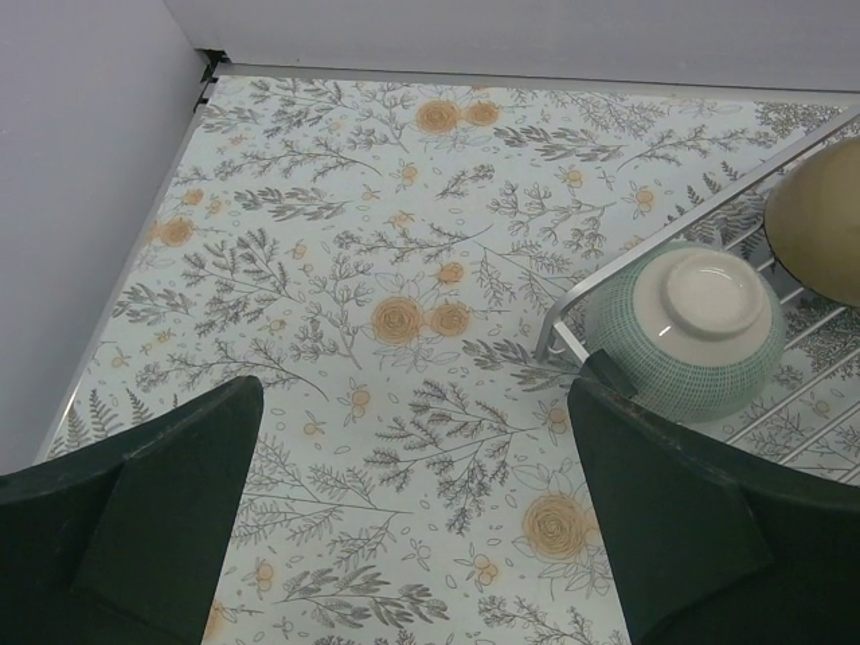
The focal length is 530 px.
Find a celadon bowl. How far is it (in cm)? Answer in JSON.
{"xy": [691, 323], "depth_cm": 26.7}
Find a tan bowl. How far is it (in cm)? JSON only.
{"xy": [813, 207], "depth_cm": 30.9}
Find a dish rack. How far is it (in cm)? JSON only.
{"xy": [569, 346], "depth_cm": 30.6}
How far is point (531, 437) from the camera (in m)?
0.36
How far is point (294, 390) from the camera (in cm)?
39.3
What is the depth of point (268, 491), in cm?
36.6
